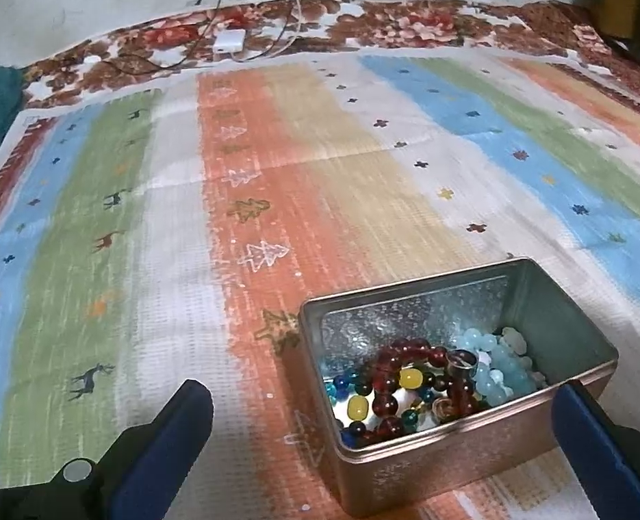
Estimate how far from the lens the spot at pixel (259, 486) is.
7.7 in
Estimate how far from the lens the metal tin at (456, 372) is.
8.9 in
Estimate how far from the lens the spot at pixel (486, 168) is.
17.3 in
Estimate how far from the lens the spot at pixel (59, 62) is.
32.9 in
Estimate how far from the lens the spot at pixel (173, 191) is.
16.8 in
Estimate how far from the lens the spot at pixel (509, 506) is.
6.8 in
